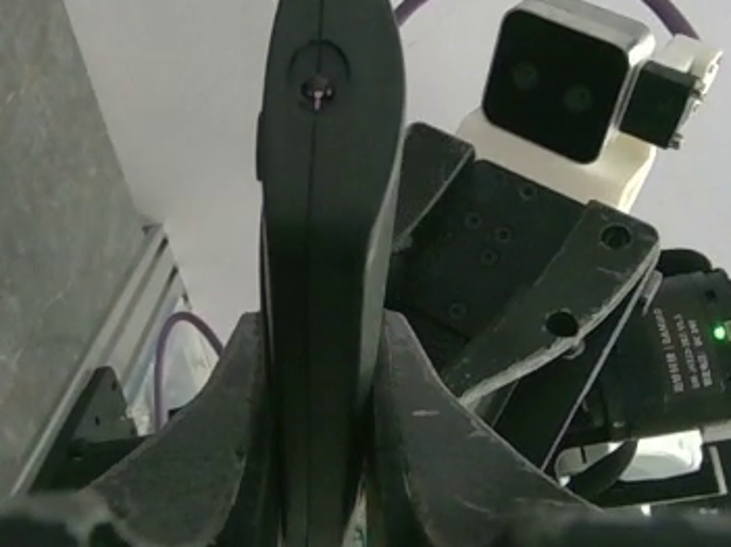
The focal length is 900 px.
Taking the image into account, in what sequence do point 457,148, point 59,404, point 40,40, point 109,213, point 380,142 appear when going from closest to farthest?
point 380,142
point 457,148
point 59,404
point 40,40
point 109,213

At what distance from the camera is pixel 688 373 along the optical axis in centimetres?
31.4

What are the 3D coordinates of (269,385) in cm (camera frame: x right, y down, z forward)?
(-1.1, 1.3, 10.6)

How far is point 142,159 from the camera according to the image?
76.1 centimetres

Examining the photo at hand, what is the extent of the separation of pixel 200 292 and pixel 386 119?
0.759 m

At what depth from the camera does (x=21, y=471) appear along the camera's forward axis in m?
0.503

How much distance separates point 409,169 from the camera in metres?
0.262

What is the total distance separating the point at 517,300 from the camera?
23.3 cm

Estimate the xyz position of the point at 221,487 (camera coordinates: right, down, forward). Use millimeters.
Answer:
(-13, 19, 79)

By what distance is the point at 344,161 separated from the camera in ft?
0.277

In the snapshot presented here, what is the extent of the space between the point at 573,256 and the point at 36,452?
0.387 metres

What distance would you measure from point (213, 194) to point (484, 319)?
55.8cm

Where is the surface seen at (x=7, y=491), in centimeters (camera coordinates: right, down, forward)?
(-19.3, 11.7, 48.4)

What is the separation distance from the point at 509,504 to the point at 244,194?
28.36 inches

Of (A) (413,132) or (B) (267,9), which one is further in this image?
(B) (267,9)

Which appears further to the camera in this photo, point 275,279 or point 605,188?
point 605,188

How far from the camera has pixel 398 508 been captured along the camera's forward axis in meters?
0.077

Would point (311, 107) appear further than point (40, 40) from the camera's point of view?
No

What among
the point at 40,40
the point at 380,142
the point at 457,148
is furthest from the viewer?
the point at 40,40

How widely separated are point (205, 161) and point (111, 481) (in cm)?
70.1

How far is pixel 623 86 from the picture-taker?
26.4 centimetres

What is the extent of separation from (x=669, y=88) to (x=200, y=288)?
61.4cm

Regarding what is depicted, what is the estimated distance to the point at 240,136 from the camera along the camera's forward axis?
75.4 centimetres
